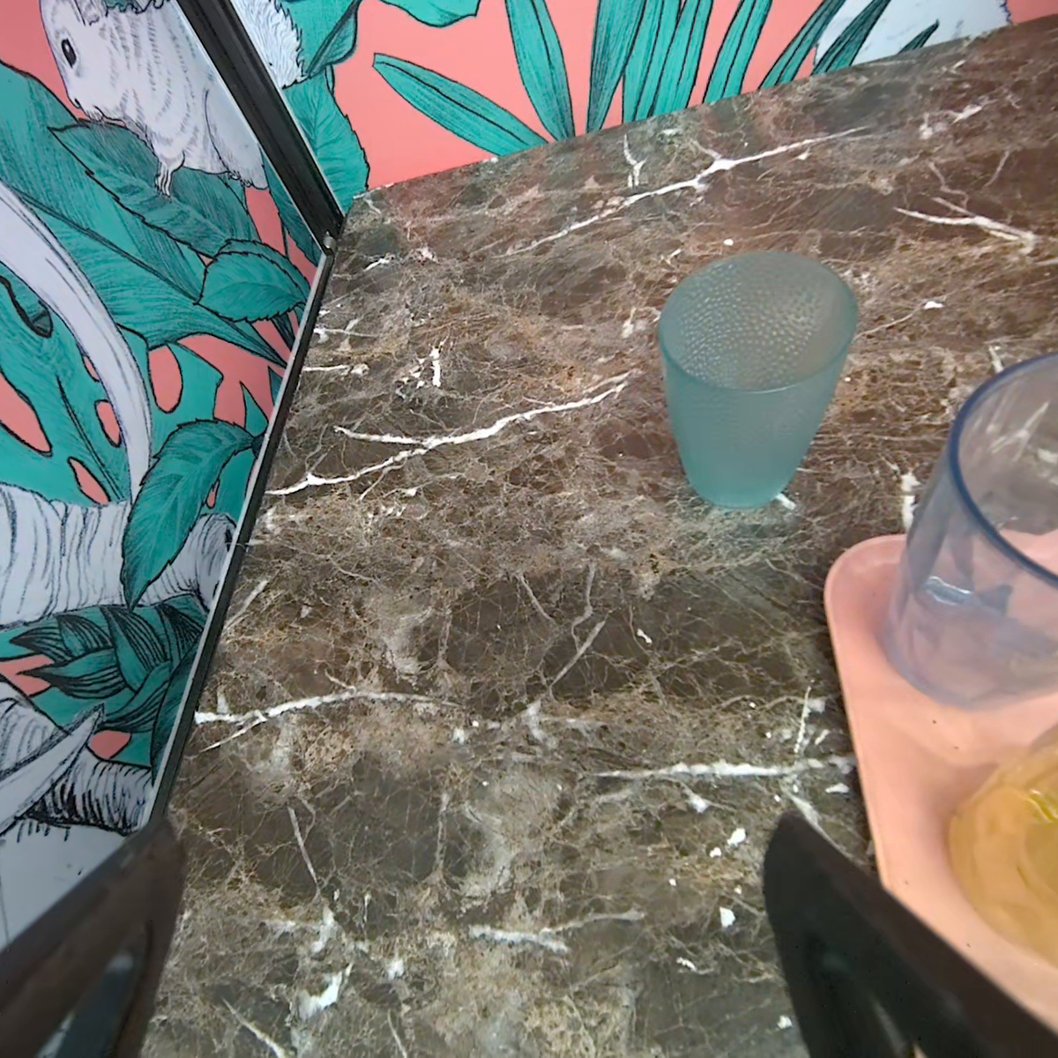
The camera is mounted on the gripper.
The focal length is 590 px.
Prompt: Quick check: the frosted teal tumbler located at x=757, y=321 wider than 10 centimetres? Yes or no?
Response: no

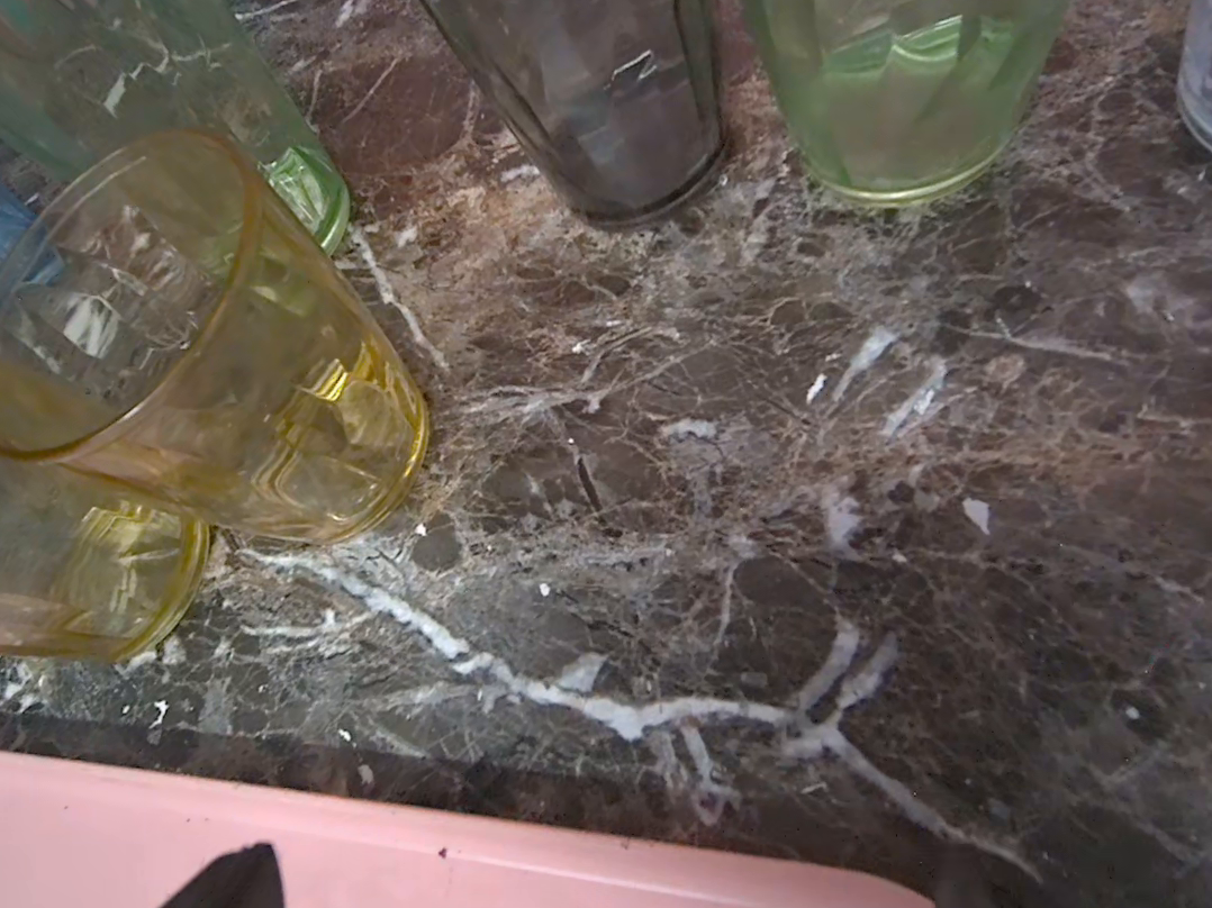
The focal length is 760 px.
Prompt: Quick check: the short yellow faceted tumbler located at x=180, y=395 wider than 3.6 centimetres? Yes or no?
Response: yes

